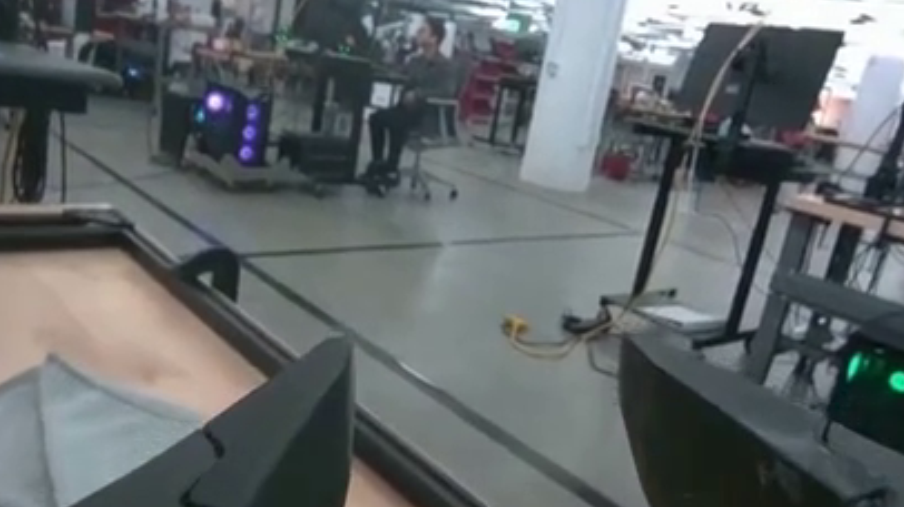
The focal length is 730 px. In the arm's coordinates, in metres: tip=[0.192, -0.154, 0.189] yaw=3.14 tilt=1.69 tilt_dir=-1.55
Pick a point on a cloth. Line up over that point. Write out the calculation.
Cloth: at (18, 454)
Where the gripper would land: below the image
Offset right in the image ~ -0.185 m
Offset up in the image ~ 0.250 m
Image right, in the arm's axes = (cos(yaw), sin(yaw)) = (cos(3.14), sin(3.14)) = (-1.000, 0.002)
Image up, in the arm's axes = (-sin(yaw), cos(yaw)) = (-0.002, -1.000)
Move = offset right * image right + offset up * image up = -0.185 * (-1.000, 0.002) + 0.250 * (-0.002, -1.000) = (0.184, -0.250) m
Target = tip + move = (0.192, -0.154) + (0.184, -0.250) = (0.376, -0.404) m
Length of the move = sqrt(0.184**2 + (-0.250)**2) = 0.310 m
Lined up to begin with (within 0.02 m)? 0.310 >= 0.02, so no
